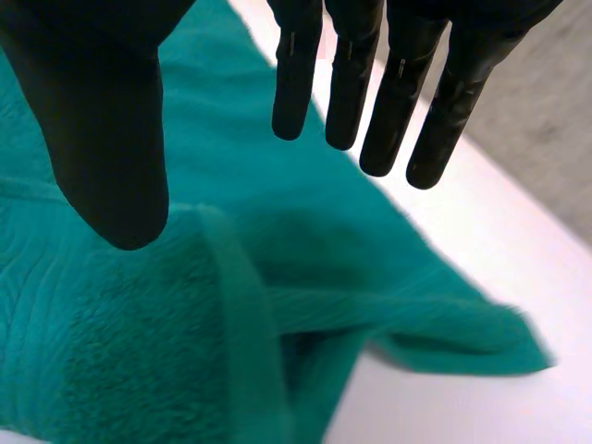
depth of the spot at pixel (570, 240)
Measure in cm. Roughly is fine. 47 centimetres
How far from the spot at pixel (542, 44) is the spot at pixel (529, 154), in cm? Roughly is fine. 14 centimetres
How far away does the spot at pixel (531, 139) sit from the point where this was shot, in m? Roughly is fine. 0.49 metres
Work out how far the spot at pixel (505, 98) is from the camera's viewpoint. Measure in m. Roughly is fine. 0.50 metres
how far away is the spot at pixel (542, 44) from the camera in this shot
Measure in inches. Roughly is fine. 18 inches
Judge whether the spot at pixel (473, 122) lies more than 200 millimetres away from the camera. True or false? True
